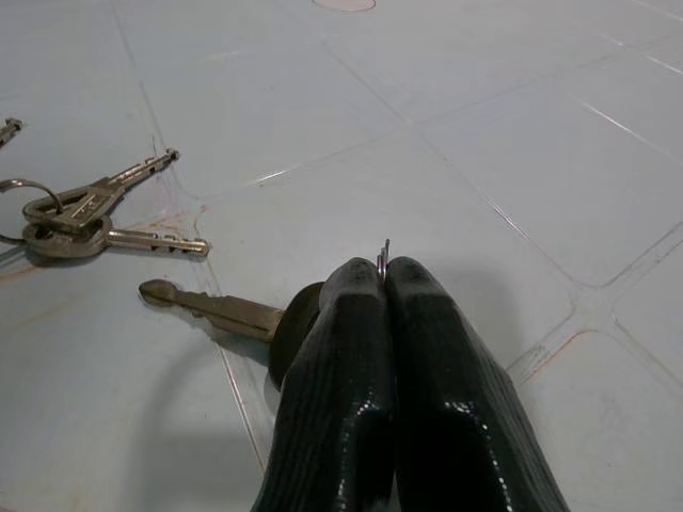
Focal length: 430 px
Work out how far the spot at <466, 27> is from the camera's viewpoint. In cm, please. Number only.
32.1
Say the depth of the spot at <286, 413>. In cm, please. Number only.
6.6
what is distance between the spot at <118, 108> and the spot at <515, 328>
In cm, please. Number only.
19.9
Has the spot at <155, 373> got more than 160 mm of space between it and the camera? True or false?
False.
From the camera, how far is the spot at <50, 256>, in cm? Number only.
14.4
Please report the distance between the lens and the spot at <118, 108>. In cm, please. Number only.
21.0
